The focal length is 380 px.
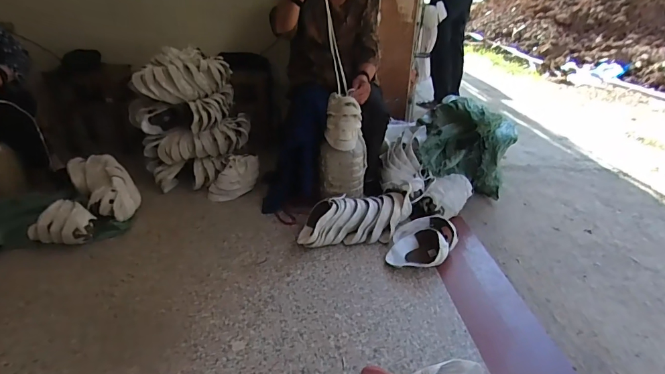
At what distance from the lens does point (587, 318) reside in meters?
1.20

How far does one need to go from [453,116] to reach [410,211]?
2.048ft

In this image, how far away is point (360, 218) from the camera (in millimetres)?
1410

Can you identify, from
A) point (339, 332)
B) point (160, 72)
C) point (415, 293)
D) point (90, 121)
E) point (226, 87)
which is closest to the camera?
point (339, 332)

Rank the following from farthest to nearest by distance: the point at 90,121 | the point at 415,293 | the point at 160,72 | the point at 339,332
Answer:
the point at 90,121
the point at 160,72
the point at 415,293
the point at 339,332

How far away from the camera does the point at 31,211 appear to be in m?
1.53

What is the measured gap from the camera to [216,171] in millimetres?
1834

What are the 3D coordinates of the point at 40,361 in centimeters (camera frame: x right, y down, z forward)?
(-75.7, 45.3, 99.6)

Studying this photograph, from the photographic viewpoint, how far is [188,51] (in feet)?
6.49

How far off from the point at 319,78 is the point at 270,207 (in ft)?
2.11

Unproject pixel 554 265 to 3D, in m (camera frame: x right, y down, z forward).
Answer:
(0.824, 0.290, 1.424)

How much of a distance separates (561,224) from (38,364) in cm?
198.6

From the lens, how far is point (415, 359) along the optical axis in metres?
1.00

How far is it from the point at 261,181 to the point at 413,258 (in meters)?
0.83

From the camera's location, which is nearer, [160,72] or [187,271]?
[187,271]

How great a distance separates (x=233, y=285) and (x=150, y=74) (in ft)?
3.31

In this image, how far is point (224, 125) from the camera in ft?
6.08

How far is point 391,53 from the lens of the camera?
241.8 cm

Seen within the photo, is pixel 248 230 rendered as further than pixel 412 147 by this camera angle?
No

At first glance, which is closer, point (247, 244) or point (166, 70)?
point (247, 244)

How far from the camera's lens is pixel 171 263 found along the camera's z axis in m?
1.33

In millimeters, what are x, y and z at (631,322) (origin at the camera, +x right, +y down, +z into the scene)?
(956, 431, 1227)

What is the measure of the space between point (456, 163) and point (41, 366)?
1.62 metres
